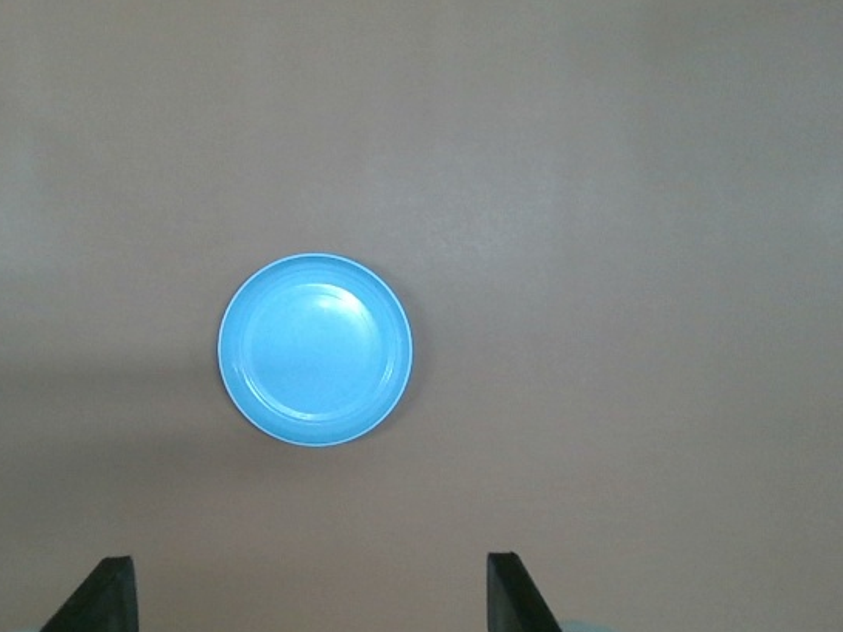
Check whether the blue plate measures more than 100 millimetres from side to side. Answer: yep
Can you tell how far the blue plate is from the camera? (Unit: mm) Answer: 626
